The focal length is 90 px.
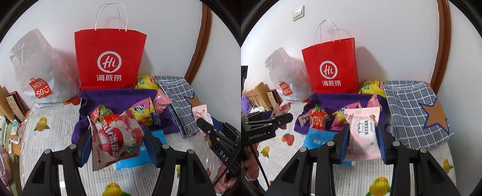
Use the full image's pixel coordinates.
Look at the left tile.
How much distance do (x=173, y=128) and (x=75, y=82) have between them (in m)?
0.421

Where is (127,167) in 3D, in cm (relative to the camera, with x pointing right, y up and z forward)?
(2.0, -14.4, 17.8)

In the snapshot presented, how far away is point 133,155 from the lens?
9.9 cm

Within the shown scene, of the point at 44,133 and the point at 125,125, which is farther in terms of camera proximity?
the point at 44,133

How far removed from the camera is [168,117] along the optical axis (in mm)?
315

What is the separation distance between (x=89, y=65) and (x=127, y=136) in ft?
0.924

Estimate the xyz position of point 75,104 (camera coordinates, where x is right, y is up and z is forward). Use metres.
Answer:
(-0.180, 0.000, 0.351)

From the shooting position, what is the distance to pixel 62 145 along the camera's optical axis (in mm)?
235

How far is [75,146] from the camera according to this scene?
0.240 ft

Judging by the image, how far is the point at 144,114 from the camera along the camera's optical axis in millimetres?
276

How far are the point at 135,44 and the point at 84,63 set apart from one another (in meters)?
0.182

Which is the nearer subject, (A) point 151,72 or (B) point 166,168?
(B) point 166,168

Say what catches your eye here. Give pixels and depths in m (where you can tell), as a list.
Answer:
- puffy lychee snack bag (116, 138): 0.093 m
- purple cloth tray (117, 98): 0.390 m
- white plastic bag (39, 72)
- red paper bag (109, 60): 0.288 m
- bench (57, 123): 0.282 m

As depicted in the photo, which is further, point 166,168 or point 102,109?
point 102,109

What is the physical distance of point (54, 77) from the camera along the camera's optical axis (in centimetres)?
23.9

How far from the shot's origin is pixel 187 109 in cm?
36.4

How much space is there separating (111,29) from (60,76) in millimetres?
268

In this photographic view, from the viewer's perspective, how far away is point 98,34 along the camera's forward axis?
211 millimetres
